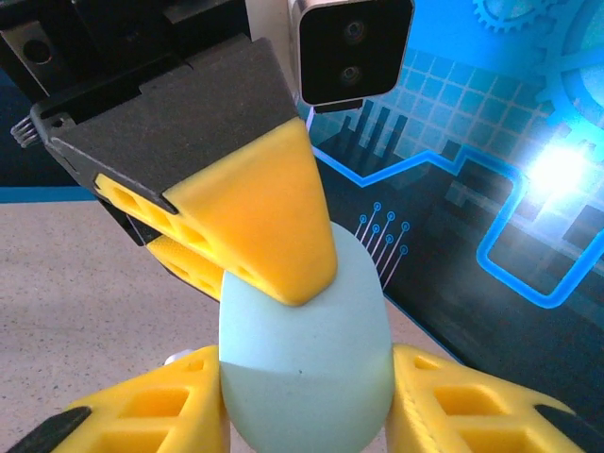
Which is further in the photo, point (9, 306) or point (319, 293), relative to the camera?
point (9, 306)

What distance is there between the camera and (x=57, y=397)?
35.8cm

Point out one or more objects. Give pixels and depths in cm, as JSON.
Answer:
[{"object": "case", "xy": [308, 359], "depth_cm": 8.1}]

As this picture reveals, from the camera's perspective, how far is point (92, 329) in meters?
0.437

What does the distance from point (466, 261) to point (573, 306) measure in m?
0.151

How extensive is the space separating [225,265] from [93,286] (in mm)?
495

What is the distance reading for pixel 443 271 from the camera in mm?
623

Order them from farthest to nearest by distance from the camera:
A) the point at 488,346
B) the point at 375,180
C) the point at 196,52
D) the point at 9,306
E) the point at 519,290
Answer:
the point at 375,180, the point at 488,346, the point at 519,290, the point at 9,306, the point at 196,52

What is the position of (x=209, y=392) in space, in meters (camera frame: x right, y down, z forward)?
(-0.018, 0.030, 0.068)

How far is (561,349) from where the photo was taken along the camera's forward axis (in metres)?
0.497

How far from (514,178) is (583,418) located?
0.333 metres

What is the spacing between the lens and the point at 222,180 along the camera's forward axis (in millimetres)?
75

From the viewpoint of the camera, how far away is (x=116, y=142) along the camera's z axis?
81 mm

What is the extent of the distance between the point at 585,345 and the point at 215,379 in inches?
22.44

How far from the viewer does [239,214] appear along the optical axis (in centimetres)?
7.6

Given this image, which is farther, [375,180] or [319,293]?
[375,180]

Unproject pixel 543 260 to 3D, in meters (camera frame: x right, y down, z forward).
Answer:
(0.331, 0.041, 0.505)

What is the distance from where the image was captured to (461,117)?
57.7 centimetres
